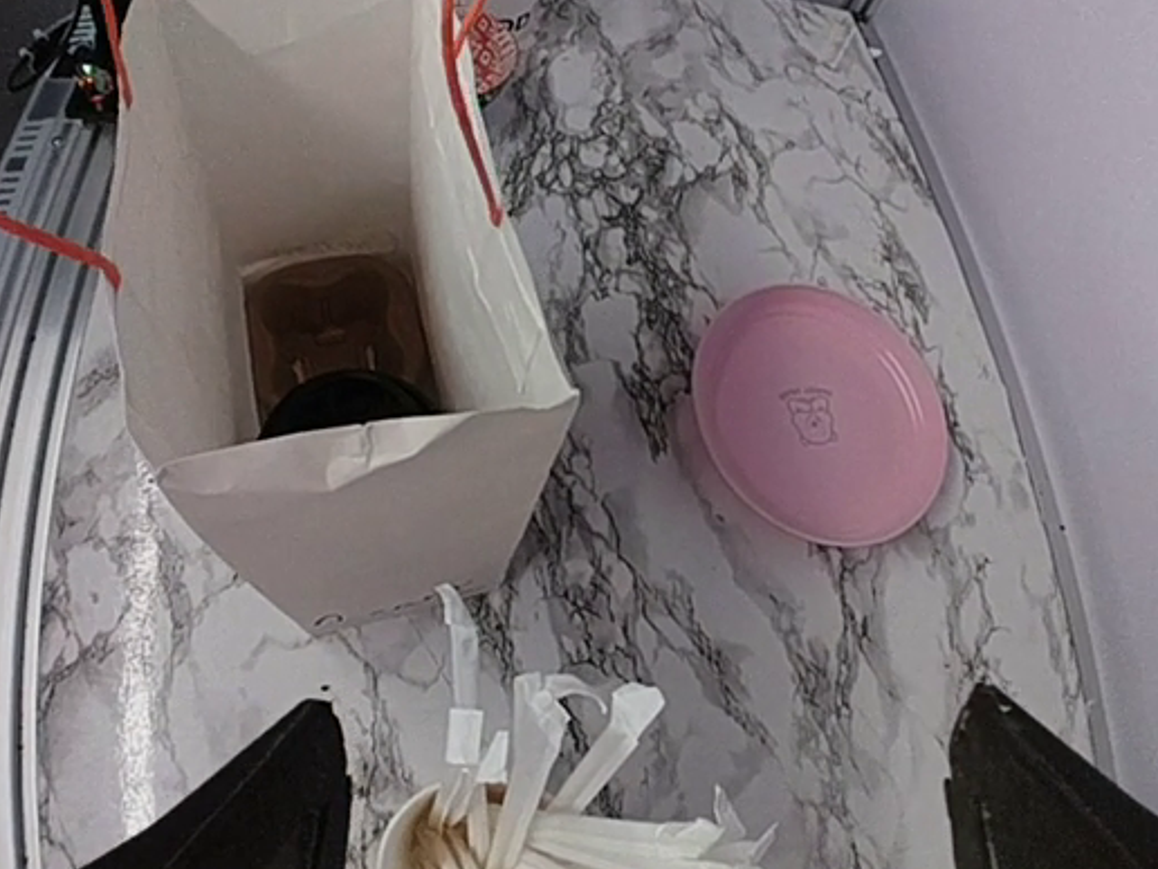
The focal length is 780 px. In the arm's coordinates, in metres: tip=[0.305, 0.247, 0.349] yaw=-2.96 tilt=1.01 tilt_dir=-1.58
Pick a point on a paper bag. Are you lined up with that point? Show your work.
Paper bag: pixel (290, 126)
Where the gripper would land if lowered vertically: (508, 759)
Offset right in the image ≈ -0.120 m
Offset up in the image ≈ 0.252 m
Image right, in the arm's axes = (cos(yaw), sin(yaw)) = (cos(-2.96), sin(-2.96)) = (-0.984, -0.181)
Image up, in the arm's axes = (-sin(yaw), cos(yaw)) = (0.181, -0.984)
Move = offset right · image right + offset up · image up = -0.120 · (-0.984, -0.181) + 0.252 · (0.181, -0.984) = (0.164, -0.226) m
Target = tip + move = (0.305, 0.247) + (0.164, -0.226) = (0.469, 0.021) m
Distance to move = √(0.164² + (-0.226)²) = 0.279 m
Lined up (within 0.02 m)? 0.279 ≥ 0.02, so no
